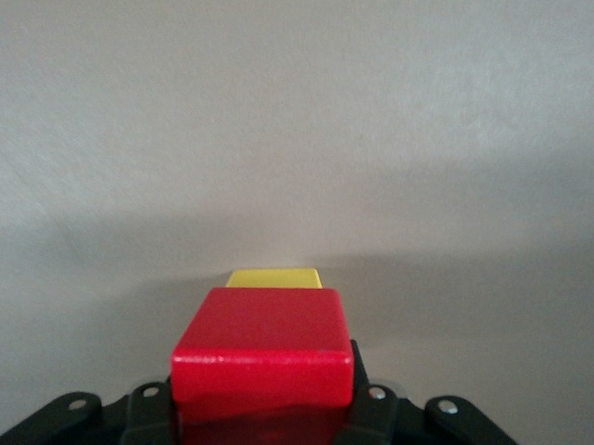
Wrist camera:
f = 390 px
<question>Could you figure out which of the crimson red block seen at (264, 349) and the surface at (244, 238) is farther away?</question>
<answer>The surface at (244, 238)</answer>
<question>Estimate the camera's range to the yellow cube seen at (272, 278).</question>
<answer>215 millimetres</answer>
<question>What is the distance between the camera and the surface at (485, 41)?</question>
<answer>216 millimetres</answer>
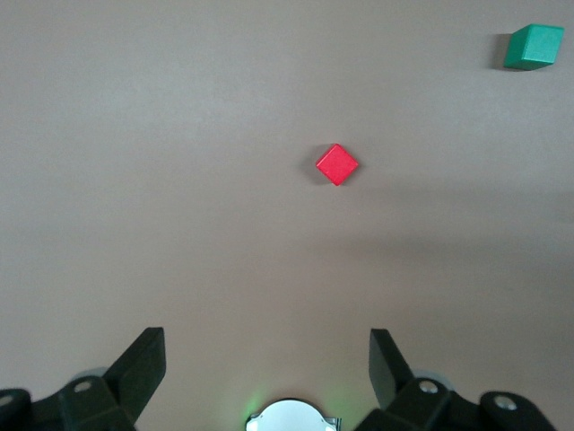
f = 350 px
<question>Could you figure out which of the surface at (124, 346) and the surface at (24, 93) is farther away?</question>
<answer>The surface at (124, 346)</answer>
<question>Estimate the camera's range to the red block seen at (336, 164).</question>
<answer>553 millimetres</answer>
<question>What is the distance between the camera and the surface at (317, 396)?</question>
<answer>713 millimetres</answer>
